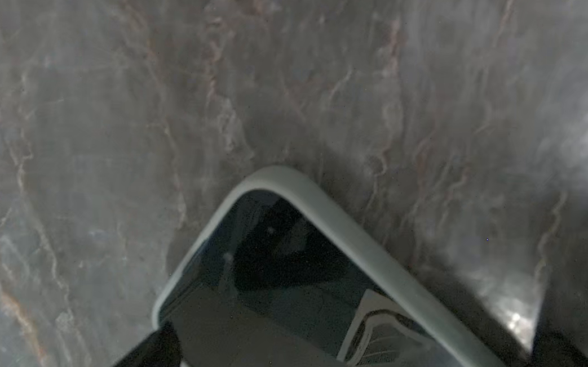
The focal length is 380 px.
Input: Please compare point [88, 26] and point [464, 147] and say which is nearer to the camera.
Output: Point [464, 147].
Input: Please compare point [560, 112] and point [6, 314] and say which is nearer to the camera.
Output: Point [560, 112].
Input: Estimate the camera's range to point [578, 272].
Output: 81 mm.
